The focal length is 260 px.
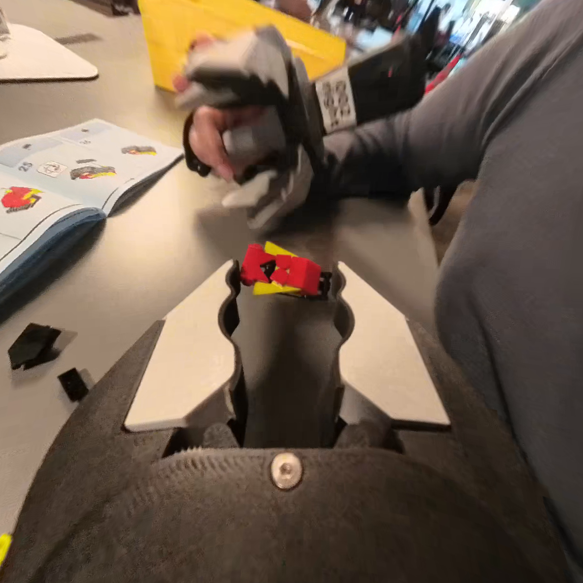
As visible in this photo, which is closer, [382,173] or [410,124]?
[410,124]

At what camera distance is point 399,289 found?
0.866 feet

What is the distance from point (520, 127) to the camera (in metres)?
0.20

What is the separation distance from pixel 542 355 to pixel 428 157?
0.25m

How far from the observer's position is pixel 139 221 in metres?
0.22

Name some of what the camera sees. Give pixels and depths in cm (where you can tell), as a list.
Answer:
- grey sleeve (460,123): 26.7 cm
- grey table (145,282): 18.7 cm
- open instruction booklet (42,186)

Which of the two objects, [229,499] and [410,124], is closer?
[229,499]

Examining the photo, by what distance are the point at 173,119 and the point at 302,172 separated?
26.3cm

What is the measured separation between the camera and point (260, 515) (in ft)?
0.15

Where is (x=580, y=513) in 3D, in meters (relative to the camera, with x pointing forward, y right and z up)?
(0.143, 0.156, -0.119)

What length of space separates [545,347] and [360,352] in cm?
15.5

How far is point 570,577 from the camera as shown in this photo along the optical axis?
0.15 meters

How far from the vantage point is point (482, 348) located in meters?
0.20

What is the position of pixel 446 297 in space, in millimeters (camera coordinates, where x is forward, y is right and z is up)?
(237, 139, -5)

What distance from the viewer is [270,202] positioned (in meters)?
0.15

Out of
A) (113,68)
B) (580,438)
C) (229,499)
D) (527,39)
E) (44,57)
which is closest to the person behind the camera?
(229,499)

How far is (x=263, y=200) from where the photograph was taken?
0.15m
